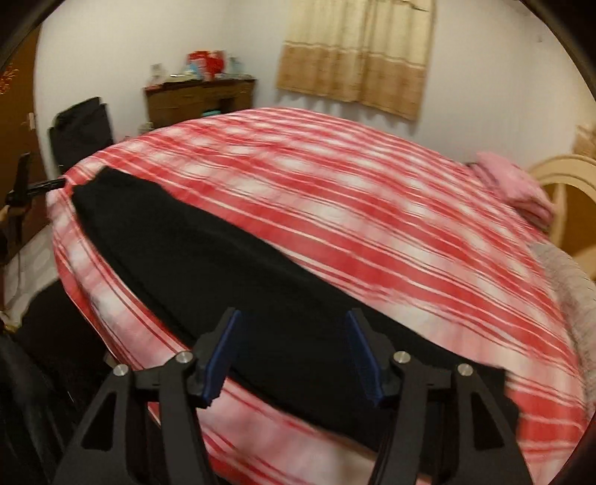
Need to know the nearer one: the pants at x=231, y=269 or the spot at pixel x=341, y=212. Weighing the pants at x=231, y=269 against the spot at pixel x=341, y=212 for camera distance, the nearer is the pants at x=231, y=269.
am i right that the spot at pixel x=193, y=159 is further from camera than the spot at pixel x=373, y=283 Yes
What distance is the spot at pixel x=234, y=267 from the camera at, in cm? The estimated depth of the spot at pixel x=234, y=267 from the camera is 26.2 centimeters.
